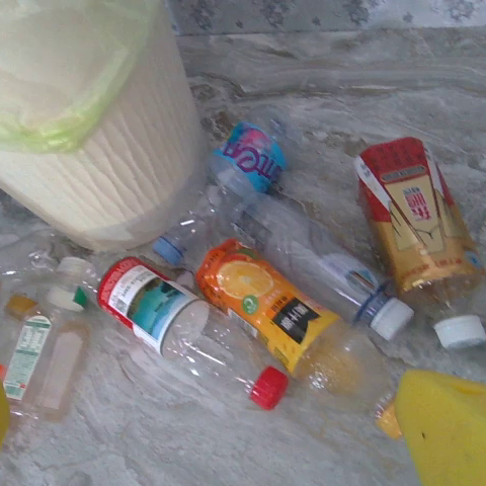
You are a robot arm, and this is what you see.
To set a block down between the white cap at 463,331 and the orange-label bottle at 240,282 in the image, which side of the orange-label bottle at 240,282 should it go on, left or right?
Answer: Right
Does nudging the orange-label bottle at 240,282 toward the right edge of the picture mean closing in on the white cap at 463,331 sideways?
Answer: Yes
